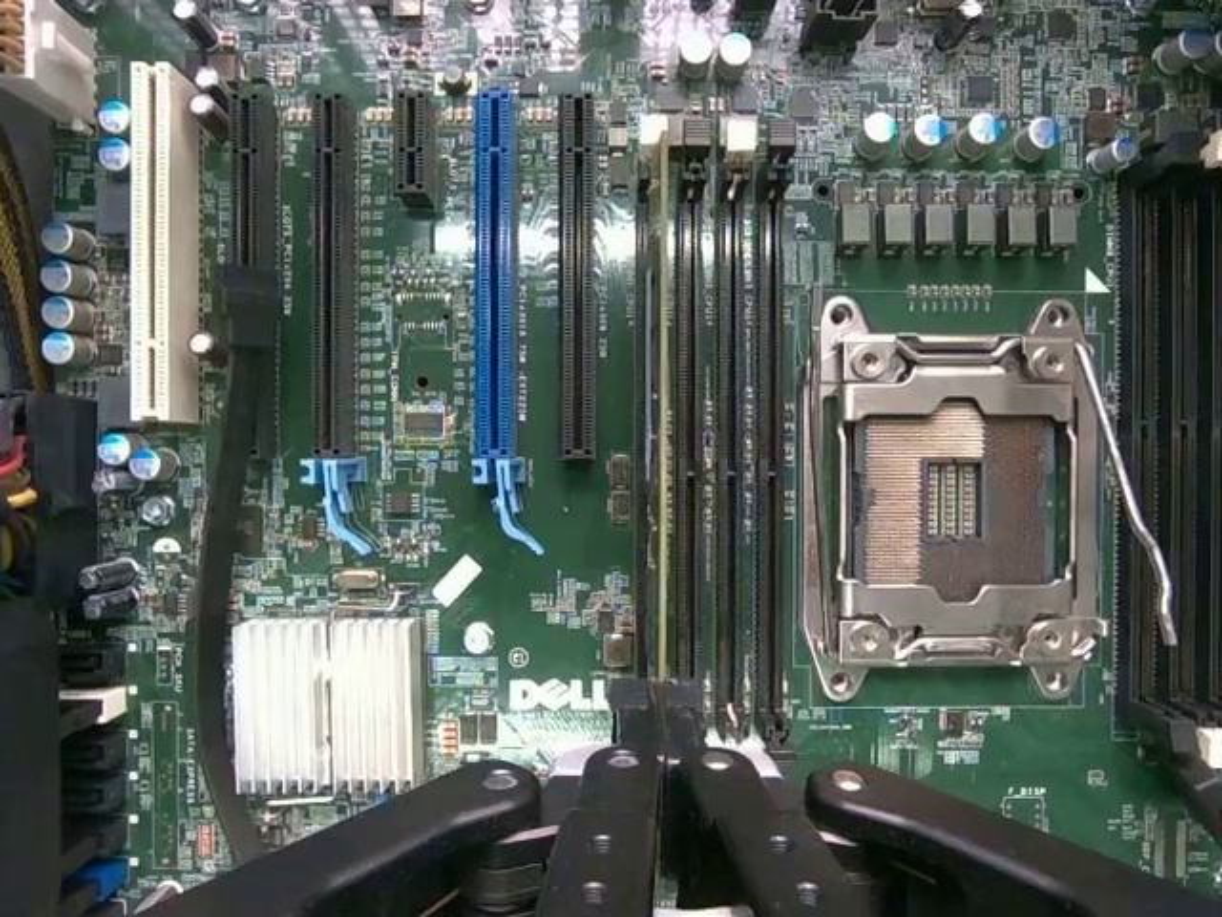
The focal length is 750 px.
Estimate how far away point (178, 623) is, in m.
0.193
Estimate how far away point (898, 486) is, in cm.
19.1
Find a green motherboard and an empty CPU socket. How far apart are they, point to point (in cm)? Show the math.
Green motherboard: at (552, 694), depth ≈ 19.3 cm
Empty CPU socket: at (951, 503), depth ≈ 19.2 cm
Gap across the image ≈ 11.4 cm
Depth gap = 19.3 - 19.2 = 0.1 cm
Total distance = √(gap across the image² + depth gap²) = √(11.4² + 0.1²) = 11.4 cm
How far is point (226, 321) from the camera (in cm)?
16.8
